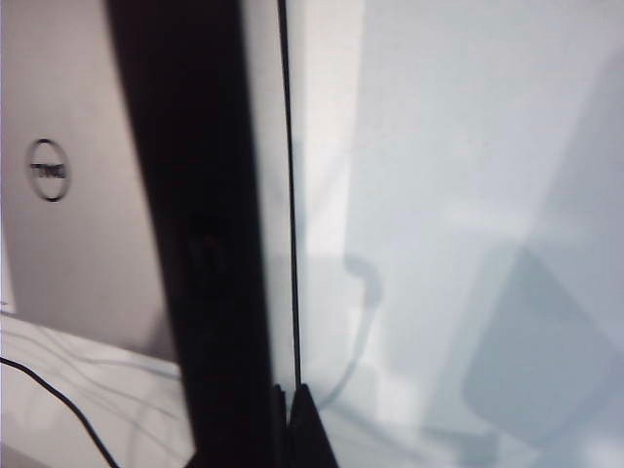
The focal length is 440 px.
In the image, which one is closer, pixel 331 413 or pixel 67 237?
pixel 331 413

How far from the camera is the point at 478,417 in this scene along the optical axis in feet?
0.689

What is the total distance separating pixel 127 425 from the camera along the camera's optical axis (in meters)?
0.328

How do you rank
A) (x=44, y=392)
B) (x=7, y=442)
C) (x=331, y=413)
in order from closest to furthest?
(x=331, y=413)
(x=44, y=392)
(x=7, y=442)

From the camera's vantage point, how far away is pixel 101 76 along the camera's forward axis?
254 millimetres

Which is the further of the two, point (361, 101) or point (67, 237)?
point (67, 237)

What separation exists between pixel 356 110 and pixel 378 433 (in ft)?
0.523

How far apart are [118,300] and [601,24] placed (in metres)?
0.288

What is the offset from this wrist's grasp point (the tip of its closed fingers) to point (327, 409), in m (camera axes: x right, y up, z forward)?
(0.014, -0.062, 0.153)

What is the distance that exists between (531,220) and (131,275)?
0.225 metres

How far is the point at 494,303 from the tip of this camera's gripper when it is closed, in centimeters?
13.4

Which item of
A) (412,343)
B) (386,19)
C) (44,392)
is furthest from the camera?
(44,392)

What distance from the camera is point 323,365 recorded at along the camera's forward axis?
245 millimetres

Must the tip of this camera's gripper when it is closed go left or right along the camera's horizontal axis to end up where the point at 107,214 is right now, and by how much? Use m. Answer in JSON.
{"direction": "left", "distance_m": 0.120}

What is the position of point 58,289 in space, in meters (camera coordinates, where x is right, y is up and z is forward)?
(-0.181, -0.040, 0.312)

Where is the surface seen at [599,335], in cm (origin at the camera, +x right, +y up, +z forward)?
(11.4, -4.2, 18.0)

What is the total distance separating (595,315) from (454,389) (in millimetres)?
71

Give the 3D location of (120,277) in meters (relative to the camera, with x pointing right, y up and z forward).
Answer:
(-0.124, -0.028, 0.279)

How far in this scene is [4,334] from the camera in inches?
14.83

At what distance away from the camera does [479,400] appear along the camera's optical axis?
0.683ft

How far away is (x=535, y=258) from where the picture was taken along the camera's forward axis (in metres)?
0.185

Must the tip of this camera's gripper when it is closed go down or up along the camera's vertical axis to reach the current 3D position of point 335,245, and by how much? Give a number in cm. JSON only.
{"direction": "up", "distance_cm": 3.1}

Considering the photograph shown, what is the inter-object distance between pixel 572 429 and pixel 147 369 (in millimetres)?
250

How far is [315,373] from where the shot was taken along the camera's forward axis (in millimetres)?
249

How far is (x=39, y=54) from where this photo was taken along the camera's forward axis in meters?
0.275

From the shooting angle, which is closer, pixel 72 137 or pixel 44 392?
pixel 72 137

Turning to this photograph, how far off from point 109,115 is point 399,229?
0.178 m
